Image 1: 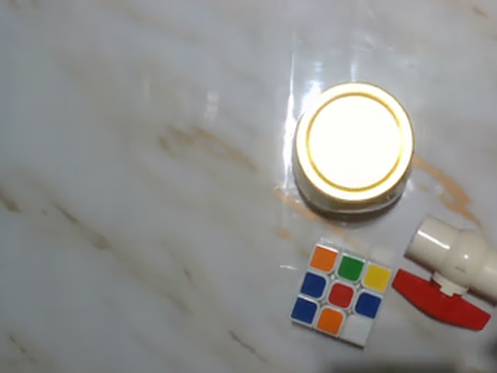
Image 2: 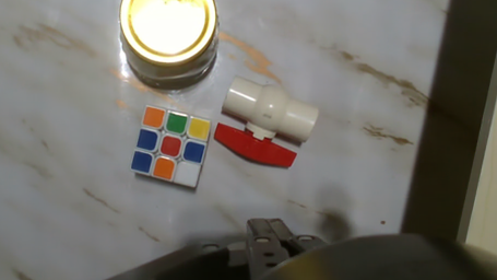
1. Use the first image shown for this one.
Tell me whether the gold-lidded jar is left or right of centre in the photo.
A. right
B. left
A. right
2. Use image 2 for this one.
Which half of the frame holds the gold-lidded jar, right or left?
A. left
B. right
A. left
